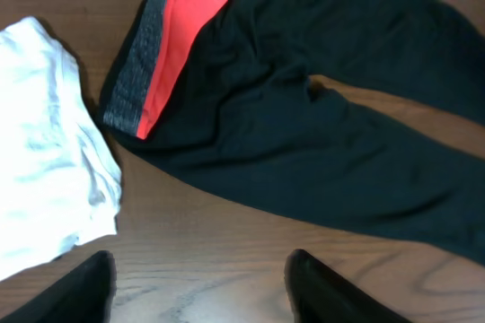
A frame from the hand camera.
If arms enter from the left and right edges of the photo and the nearer arm always does the grasp, should the left arm take the white garment located at (x=16, y=191)? yes
If the white garment located at (x=16, y=191) were pushed a little toward the left edge of the frame, would it get farther from the centre? yes
